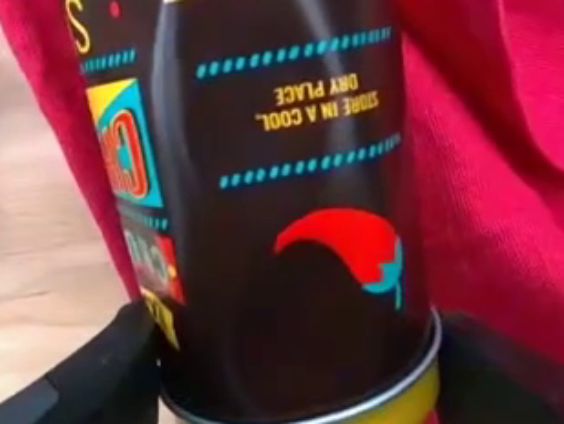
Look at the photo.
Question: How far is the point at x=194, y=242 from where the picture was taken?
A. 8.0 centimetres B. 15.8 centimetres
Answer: A

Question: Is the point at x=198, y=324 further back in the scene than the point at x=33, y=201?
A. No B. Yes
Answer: A

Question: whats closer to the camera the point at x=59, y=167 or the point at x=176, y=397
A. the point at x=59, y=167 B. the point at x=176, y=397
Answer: B

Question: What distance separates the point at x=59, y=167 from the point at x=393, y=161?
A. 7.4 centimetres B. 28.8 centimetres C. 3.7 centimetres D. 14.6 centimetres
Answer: A

